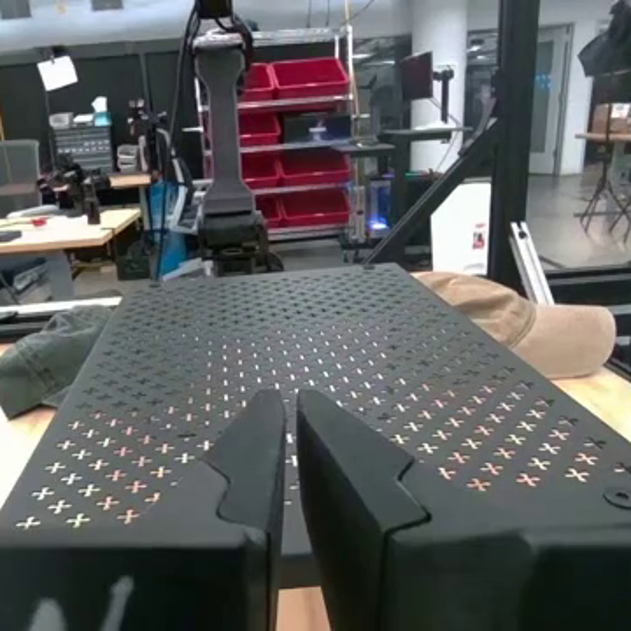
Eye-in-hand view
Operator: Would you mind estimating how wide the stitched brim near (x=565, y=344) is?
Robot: The stitched brim near (x=565, y=344): about 9.5cm.
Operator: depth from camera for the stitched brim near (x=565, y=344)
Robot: That's 55.2cm.
